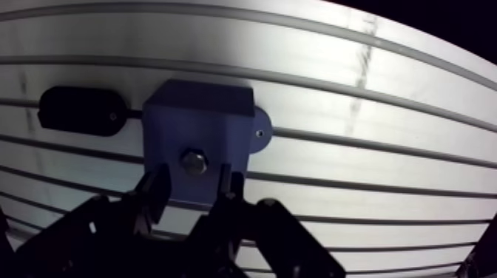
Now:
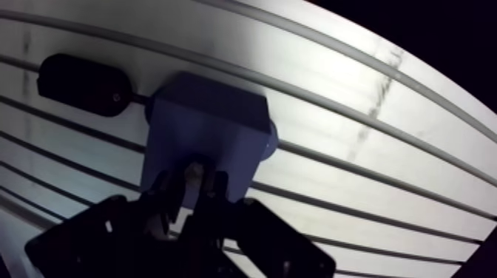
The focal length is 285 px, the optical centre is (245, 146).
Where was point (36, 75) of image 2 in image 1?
[37, 110]
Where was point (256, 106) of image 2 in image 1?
[241, 97]
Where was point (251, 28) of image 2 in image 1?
[227, 27]
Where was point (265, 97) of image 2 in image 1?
[251, 89]
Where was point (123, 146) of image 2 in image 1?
[130, 161]
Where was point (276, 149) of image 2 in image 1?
[273, 137]
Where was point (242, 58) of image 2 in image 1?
[223, 56]
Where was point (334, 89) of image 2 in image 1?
[316, 68]
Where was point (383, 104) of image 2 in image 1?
[368, 73]
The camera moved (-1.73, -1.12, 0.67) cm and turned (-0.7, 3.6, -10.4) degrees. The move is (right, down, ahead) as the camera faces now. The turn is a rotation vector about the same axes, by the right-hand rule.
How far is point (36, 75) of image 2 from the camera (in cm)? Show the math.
Same point in image 1: (37, 110)
Lens distortion: too large to triangulate
Estimated depth ≈ 22.5 cm
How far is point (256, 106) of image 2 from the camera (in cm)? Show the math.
Same point in image 1: (241, 97)
Lens distortion: small
Corrected for the turn = (241, 97) rotated by (0.7, -3.6, 10.4) degrees = (232, 92)
Parallax in x = 232 − 256 = -24 px
Pixels from centre = 232 − 245 = -13 px
Depth = (focal length × move right − pixels from centre × move ahead) / parallax = (285 × (-1.73) − (-13) × 0.67) / (-24) = (-493.05 − (-8.71)) / (-24) = -484.34 / (-24) = 20.2 cm
